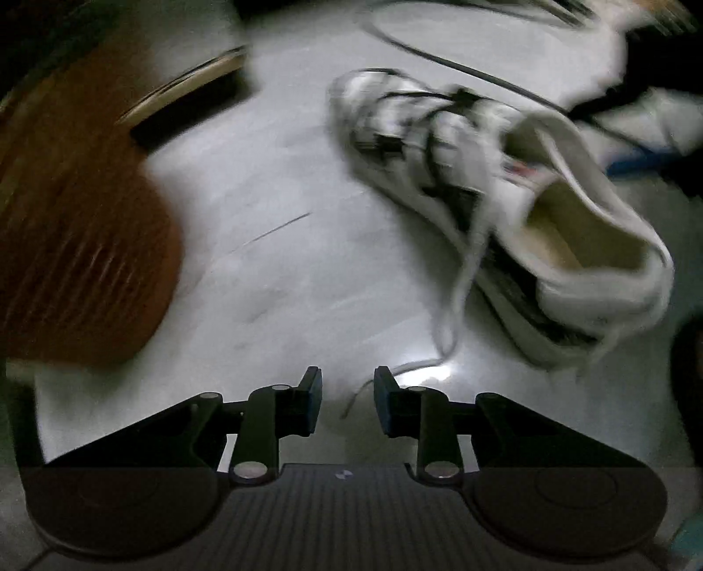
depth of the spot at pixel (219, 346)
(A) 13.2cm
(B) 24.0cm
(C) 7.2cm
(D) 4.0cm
B
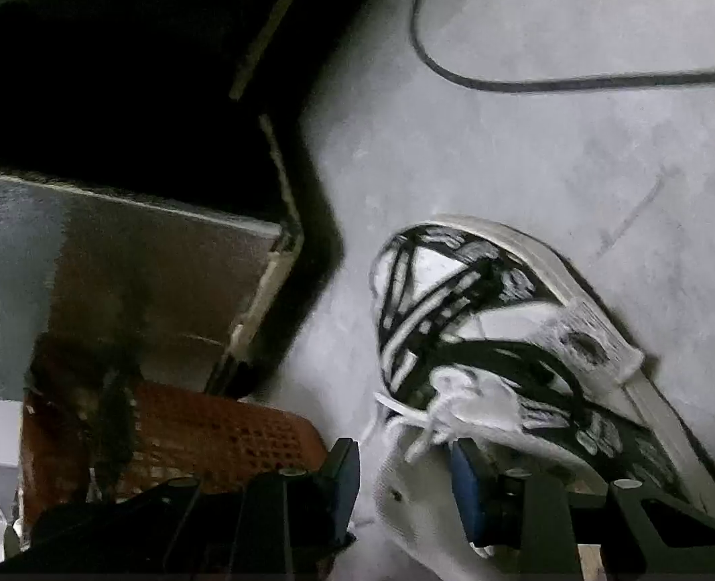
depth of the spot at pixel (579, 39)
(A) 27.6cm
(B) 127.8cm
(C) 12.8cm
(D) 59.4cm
A
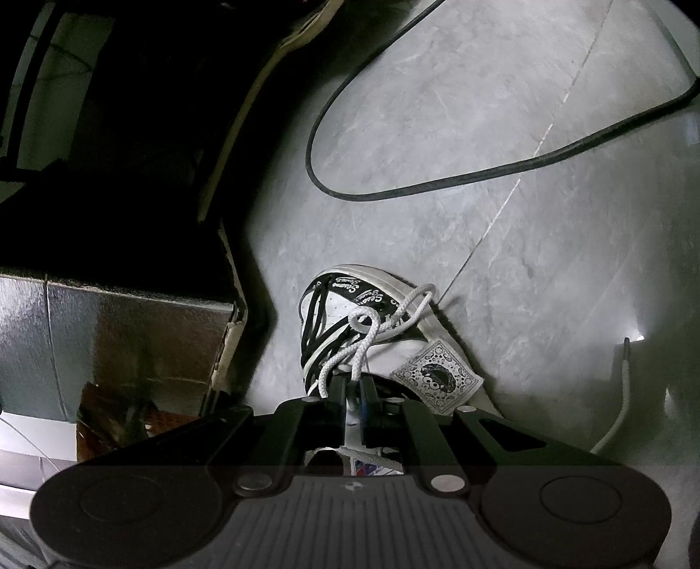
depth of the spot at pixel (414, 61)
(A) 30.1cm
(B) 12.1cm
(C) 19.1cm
A
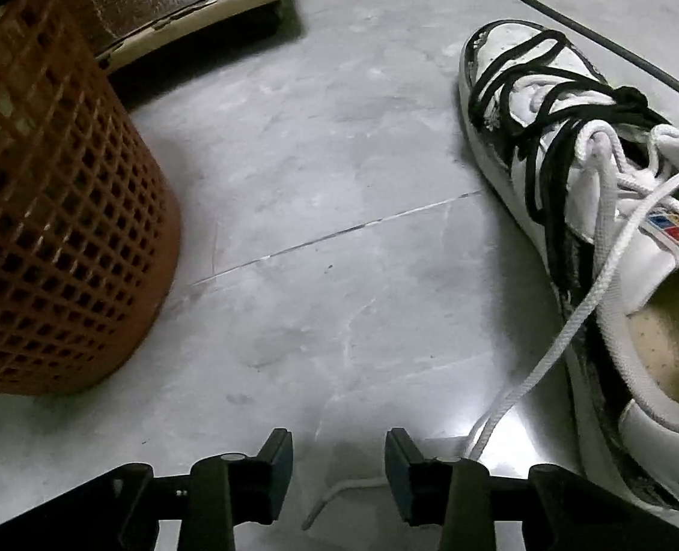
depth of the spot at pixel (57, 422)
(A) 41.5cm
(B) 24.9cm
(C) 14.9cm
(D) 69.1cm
B
